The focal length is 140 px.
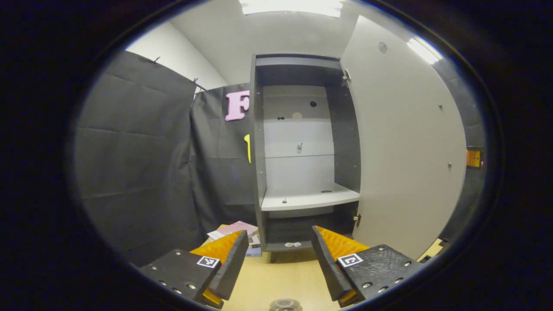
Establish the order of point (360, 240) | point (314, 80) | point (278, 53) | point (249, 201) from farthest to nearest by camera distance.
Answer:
point (249, 201) → point (314, 80) → point (278, 53) → point (360, 240)

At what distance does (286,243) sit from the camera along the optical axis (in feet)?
1.524

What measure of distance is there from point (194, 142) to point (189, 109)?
1.320 ft

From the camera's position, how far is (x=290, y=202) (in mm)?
473

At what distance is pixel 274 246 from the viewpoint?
45.2cm

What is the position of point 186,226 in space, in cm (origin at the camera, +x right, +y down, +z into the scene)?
(-71.3, 62.9, 80.3)

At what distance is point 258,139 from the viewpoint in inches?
19.01

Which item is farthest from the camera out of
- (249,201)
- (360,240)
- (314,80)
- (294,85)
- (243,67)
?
(243,67)

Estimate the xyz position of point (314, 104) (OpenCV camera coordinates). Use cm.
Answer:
(22.4, -34.2, 71.7)

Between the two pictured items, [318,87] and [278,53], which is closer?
[278,53]

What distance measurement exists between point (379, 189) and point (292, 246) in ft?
1.309

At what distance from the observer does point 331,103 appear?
0.667 metres

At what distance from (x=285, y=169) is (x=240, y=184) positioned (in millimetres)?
467

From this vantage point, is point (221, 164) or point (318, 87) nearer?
point (318, 87)

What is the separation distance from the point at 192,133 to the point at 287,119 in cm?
87.2

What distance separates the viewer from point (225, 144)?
106.9cm

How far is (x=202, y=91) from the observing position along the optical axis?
46.58 inches

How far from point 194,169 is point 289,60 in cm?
109.7

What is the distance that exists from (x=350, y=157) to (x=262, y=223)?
18.05 inches

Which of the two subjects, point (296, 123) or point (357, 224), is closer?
point (357, 224)

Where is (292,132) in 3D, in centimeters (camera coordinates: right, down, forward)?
(9.0, -14.7, 71.6)

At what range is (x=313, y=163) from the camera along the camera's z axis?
2.330ft

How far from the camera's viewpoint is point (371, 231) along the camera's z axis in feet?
1.028
